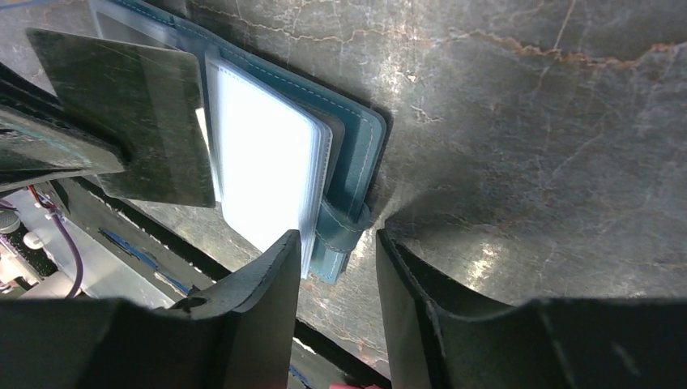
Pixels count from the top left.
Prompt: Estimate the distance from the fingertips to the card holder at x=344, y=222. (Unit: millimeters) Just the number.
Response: 12

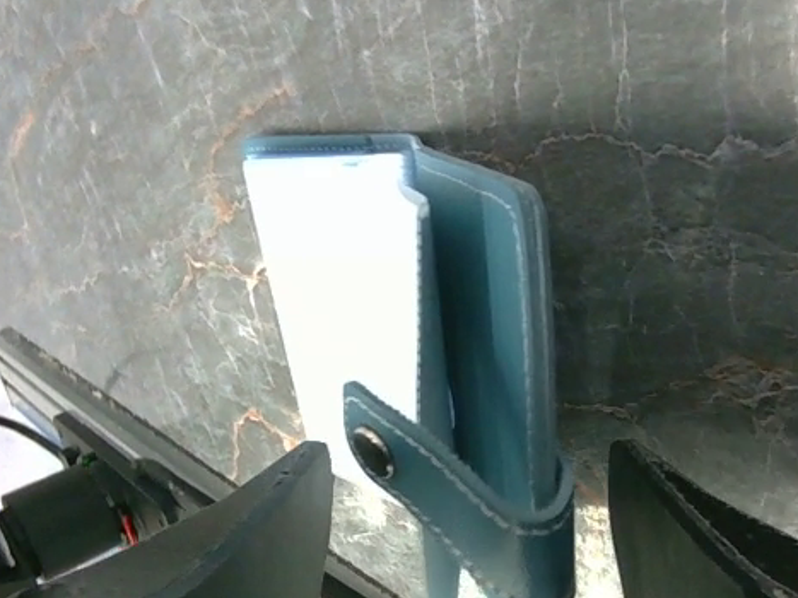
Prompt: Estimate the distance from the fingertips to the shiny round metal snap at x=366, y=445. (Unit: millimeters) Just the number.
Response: 32

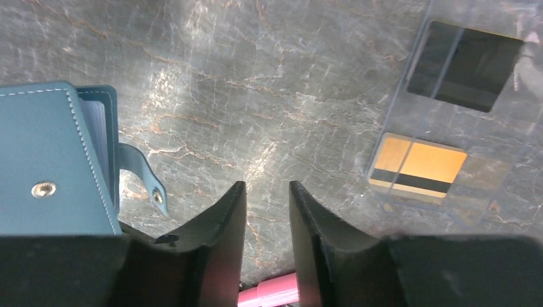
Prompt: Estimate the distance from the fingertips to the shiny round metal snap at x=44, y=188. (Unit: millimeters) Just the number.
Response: 110

